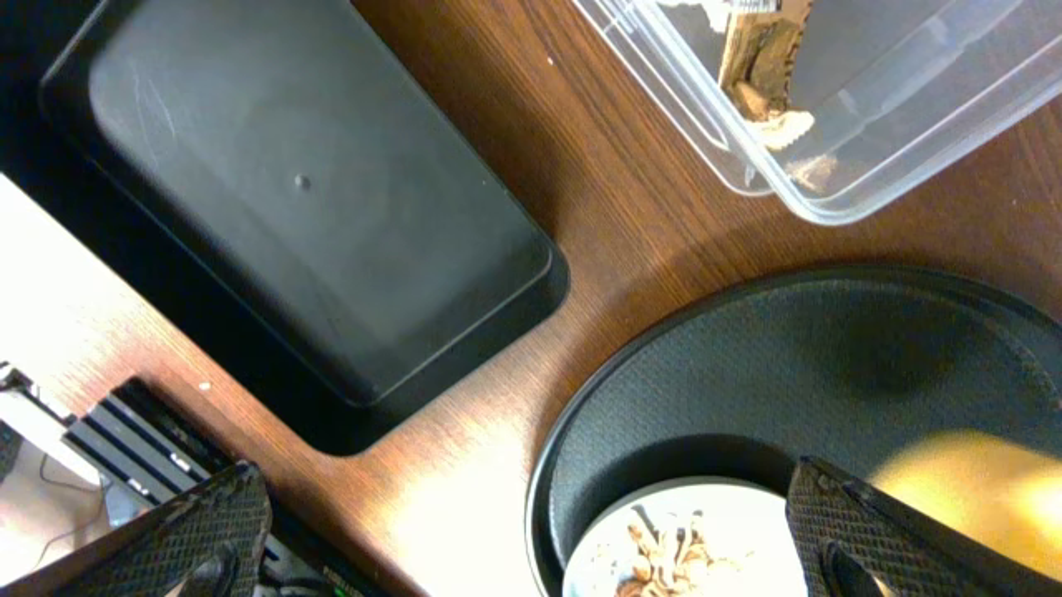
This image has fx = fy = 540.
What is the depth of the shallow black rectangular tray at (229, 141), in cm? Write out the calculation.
Physical size ≈ 18.3 cm
Edge pixels: (149, 301), (379, 42)
Apparent size = √((379 - 149)² + (301 - 42)²) = 346 px
Depth = focal length × physical size / apparent size = 540 × 18.3 / 346 = 28.6 cm
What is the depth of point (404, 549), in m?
0.40
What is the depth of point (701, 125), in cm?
27.7
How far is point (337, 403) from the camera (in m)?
0.34
